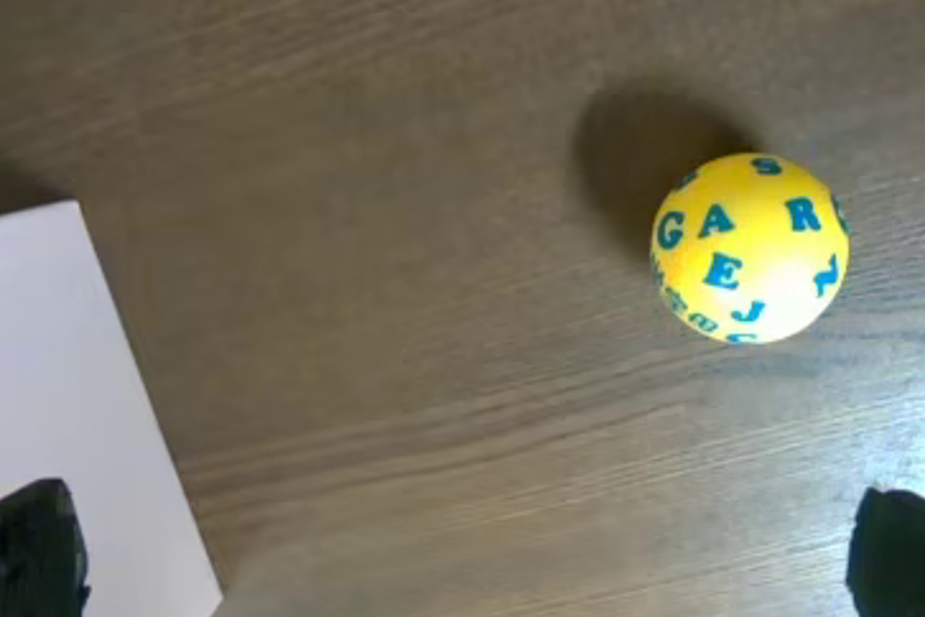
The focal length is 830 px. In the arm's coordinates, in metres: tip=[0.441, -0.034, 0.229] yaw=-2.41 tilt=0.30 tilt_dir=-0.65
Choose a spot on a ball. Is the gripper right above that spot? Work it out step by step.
Ball: at (747, 256)
Spot straight below the gripper: (516, 235)
Gap right in the picture ≈ 0.074 m
Gap up in the picture ≈ 0.003 m
Picture right, in the arm's axes = (cos(yaw), sin(yaw)) = (cos(-2.41), sin(-2.41)) = (-0.744, -0.668)
Picture up, in the arm's axes = (-sin(yaw), cos(yaw)) = (0.668, -0.744)
Move = gap right × picture right + gap up × picture up = 0.074 × (-0.744, -0.668) + 0.003 × (0.668, -0.744) = (-0.053, -0.052) m
New position = tip + move = (0.441, -0.034) + (-0.053, -0.052) = (0.388, -0.086) m
Distance to move = √((-0.053)² + (-0.052)²) = 0.074 m
Lined up (within 0.02 m)? 0.074 ≥ 0.02, so no
